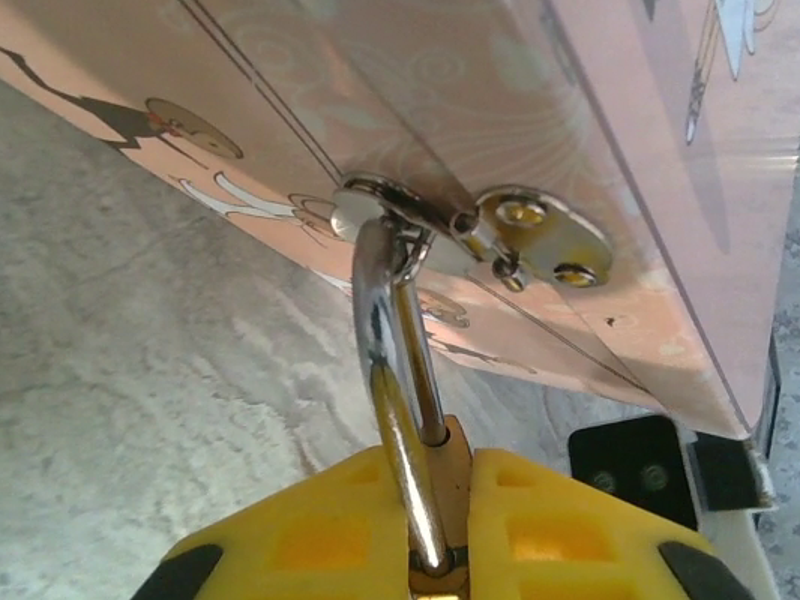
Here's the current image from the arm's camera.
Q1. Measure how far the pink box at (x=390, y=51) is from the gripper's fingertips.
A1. The Euclidean distance from the gripper fingertips to the pink box at (x=390, y=51) is 69mm.

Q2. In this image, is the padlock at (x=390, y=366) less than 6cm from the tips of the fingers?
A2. Yes

